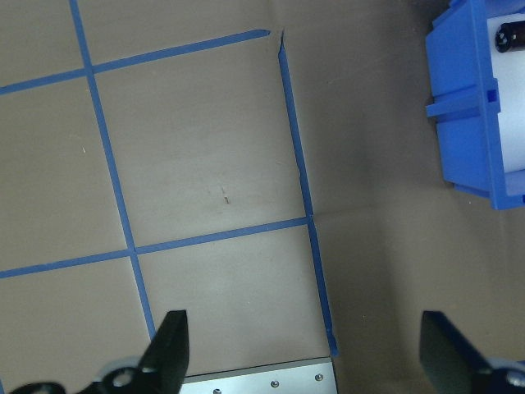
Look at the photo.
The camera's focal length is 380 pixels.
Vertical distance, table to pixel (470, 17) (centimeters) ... 11.9
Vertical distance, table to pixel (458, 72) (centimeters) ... 7.9
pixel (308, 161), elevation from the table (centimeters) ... 0.0
